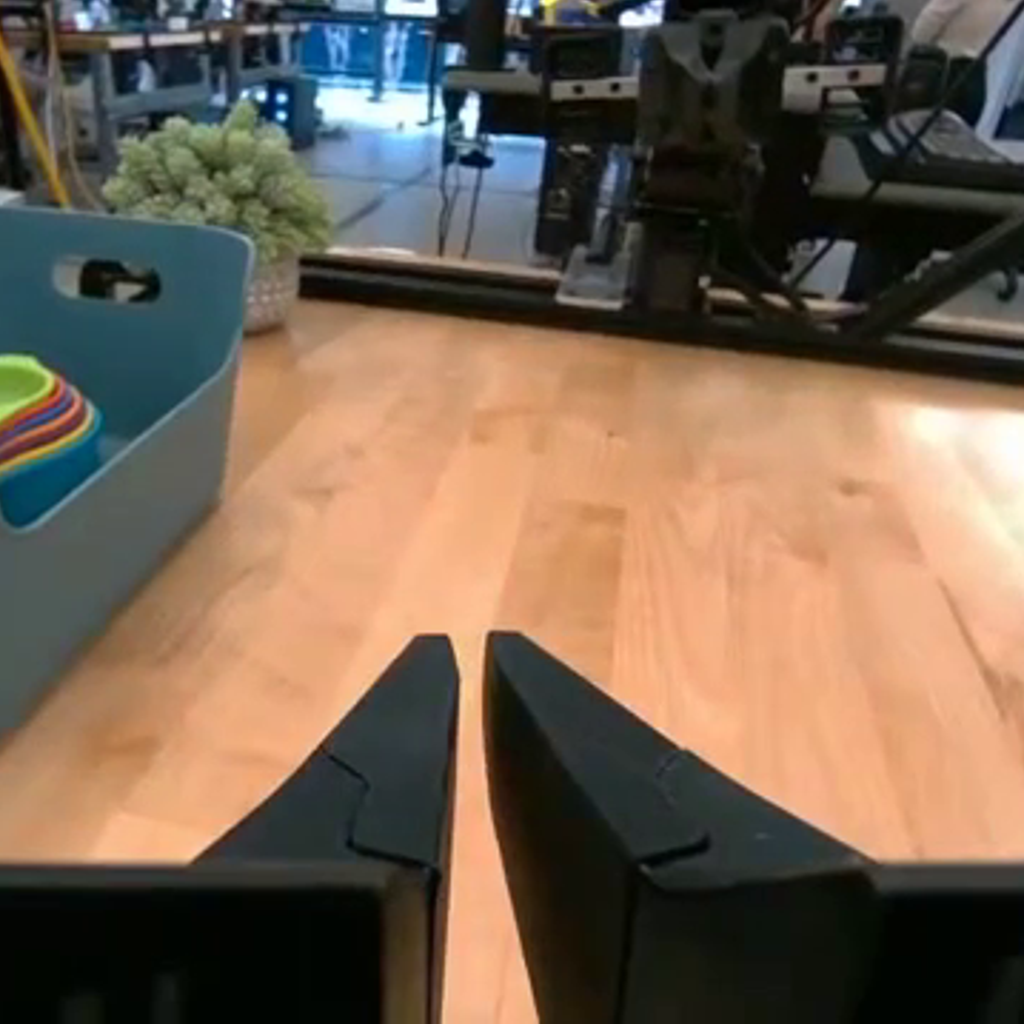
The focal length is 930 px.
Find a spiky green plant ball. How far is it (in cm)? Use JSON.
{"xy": [203, 172], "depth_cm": 59.6}
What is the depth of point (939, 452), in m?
0.536
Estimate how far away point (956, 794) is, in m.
0.297
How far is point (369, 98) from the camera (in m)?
4.132
